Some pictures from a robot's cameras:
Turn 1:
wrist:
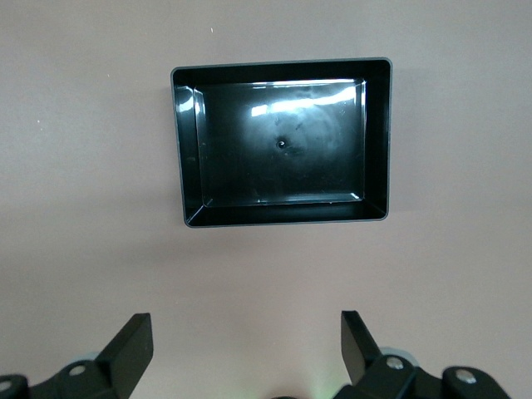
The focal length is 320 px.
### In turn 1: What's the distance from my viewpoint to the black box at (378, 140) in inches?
20.5

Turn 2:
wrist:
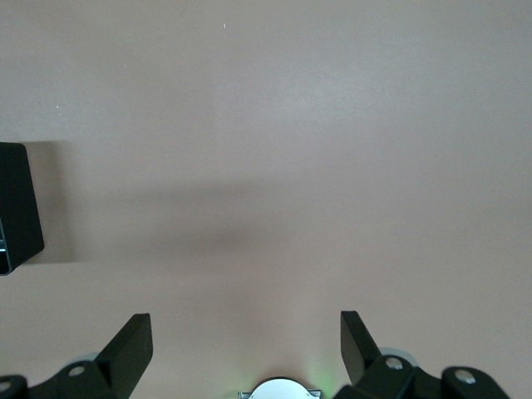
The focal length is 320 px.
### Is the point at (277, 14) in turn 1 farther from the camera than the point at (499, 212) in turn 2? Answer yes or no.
no

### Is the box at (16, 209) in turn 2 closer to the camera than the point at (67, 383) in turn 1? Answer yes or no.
no

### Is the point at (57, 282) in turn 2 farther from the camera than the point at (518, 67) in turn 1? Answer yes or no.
yes

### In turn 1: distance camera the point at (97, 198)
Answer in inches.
23.9

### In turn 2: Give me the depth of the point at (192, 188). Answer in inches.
25.3

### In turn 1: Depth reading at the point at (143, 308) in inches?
25.7

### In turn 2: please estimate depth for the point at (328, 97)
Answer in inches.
23.6

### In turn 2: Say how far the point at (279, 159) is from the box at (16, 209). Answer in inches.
19.5

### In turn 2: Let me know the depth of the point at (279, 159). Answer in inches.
24.7

